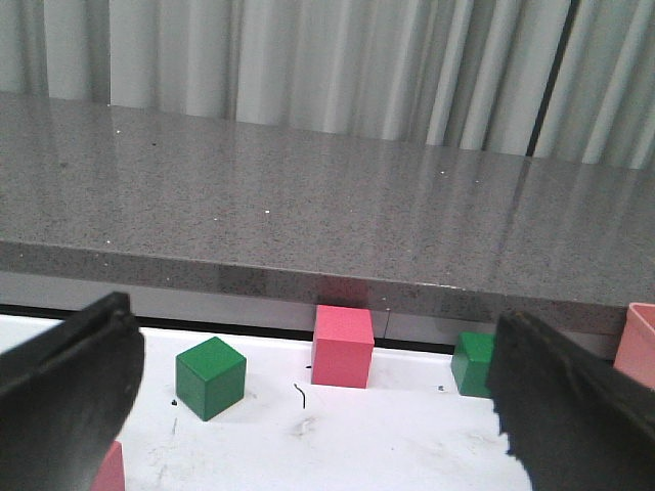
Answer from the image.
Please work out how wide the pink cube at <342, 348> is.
5.9 centimeters
